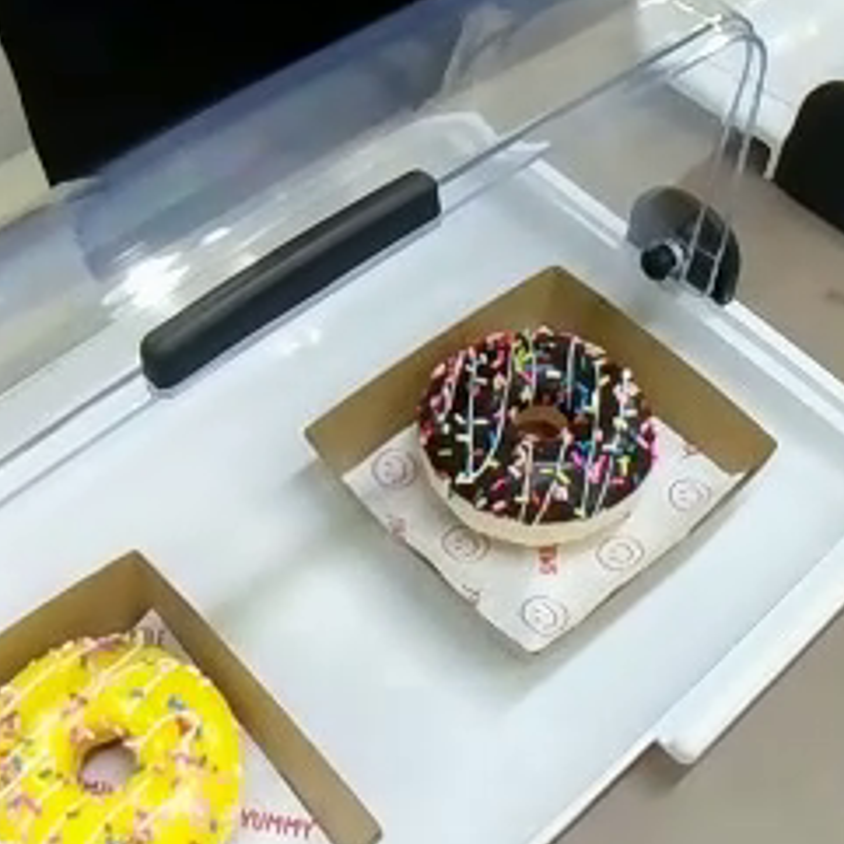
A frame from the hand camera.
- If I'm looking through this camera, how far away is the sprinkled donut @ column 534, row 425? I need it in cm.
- 49.3 centimeters.
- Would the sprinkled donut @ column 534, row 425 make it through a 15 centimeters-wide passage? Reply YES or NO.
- YES.
